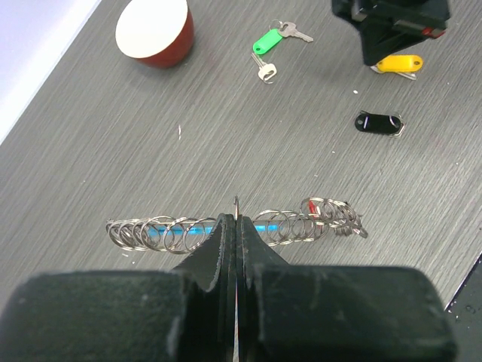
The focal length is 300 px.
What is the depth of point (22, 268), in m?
0.455
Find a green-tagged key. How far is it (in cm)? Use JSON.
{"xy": [272, 38], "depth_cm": 40.7}
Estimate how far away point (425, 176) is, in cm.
30.9
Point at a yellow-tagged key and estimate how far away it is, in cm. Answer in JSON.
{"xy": [394, 63], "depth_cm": 33.8}
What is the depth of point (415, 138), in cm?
32.1
